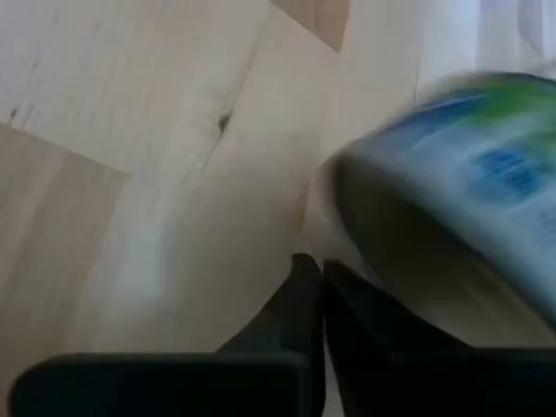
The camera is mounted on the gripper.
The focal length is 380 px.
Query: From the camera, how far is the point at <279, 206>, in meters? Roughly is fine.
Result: 0.11 m
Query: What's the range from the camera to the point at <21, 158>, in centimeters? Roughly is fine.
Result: 7 cm
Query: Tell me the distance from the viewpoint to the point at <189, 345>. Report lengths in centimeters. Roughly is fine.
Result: 9 cm
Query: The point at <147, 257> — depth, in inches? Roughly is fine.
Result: 3 in
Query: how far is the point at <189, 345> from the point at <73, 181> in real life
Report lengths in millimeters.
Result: 45 mm
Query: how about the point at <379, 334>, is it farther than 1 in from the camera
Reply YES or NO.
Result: YES
